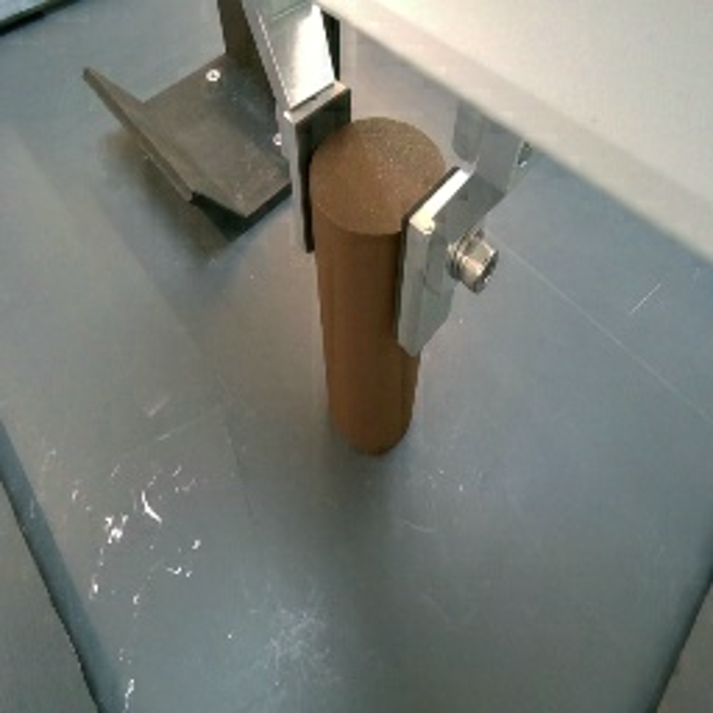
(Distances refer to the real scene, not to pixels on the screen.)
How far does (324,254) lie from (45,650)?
0.15m

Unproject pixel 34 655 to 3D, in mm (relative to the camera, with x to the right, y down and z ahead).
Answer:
(-110, 79, 152)

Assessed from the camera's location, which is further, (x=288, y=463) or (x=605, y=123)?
(x=288, y=463)

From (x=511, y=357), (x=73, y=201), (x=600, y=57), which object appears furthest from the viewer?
(x=73, y=201)

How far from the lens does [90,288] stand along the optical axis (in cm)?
23.9

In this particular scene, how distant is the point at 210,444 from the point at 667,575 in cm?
19.8

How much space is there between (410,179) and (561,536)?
13.3 centimetres

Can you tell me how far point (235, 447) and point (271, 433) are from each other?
1.7 cm

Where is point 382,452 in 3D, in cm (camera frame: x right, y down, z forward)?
(1.6, 3.3, 19.8)

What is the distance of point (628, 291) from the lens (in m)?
0.24

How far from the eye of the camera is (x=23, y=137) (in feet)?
0.97

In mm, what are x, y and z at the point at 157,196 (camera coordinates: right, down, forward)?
(-119, -75, 270)

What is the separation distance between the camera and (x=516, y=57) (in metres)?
0.07

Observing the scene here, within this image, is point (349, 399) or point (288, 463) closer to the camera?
point (349, 399)

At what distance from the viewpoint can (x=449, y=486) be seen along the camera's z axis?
19.1 cm

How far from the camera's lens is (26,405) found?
0.21m

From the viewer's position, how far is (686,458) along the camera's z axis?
196 millimetres

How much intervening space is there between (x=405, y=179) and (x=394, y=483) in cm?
10.6

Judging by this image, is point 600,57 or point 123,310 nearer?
point 600,57

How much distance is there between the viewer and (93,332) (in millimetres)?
227

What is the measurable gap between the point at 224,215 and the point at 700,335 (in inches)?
10.50

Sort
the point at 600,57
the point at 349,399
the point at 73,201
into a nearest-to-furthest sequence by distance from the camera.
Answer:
the point at 600,57 < the point at 349,399 < the point at 73,201

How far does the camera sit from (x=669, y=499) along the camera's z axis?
0.616ft
